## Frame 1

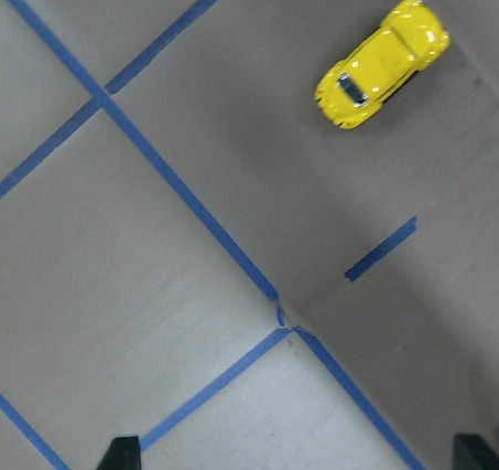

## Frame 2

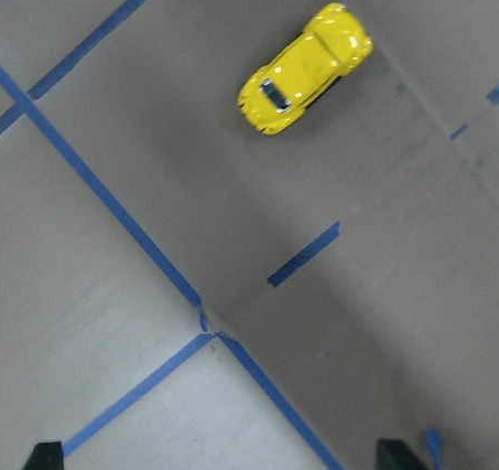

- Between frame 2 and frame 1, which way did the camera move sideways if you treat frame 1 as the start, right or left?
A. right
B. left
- A. right
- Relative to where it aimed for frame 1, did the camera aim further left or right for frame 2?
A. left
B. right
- B. right
